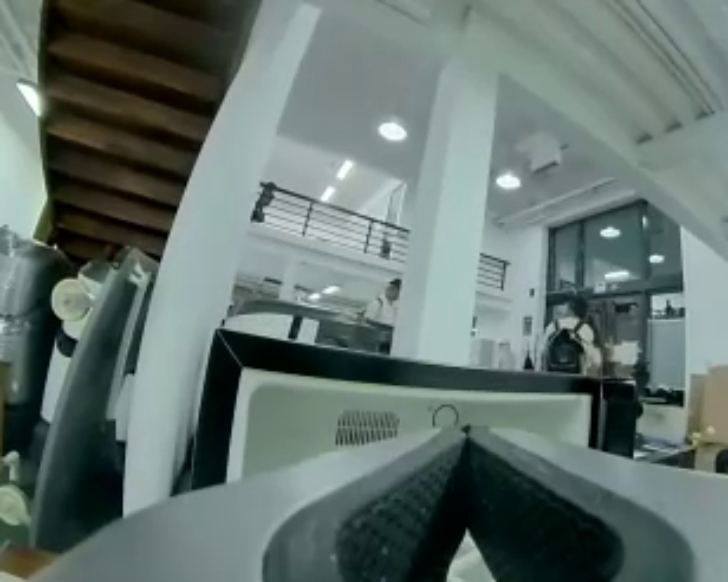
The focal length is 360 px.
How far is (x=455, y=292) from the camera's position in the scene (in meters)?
1.25

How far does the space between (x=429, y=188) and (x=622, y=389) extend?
1.17m

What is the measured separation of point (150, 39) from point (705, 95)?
3.27 meters

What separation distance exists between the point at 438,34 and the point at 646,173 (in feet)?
5.90

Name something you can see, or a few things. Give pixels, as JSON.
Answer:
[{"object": "fridge", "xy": [384, 401]}]

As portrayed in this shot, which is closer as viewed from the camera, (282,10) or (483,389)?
(483,389)

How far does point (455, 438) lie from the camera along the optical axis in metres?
0.10

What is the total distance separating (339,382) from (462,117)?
140.7 cm

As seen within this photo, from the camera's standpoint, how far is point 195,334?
4.244 feet

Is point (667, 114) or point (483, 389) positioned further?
point (667, 114)

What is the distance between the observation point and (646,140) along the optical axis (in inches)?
73.33

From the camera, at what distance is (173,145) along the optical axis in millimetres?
2205

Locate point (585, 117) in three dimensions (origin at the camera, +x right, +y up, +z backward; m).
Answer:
(1.281, 1.046, -1.696)

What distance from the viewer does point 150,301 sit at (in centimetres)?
115.2

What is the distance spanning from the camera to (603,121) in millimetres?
1766

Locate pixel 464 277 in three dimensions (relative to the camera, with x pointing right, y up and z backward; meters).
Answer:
(0.365, 0.045, -1.269)

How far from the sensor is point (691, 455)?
1210mm

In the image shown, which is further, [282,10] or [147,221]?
[147,221]
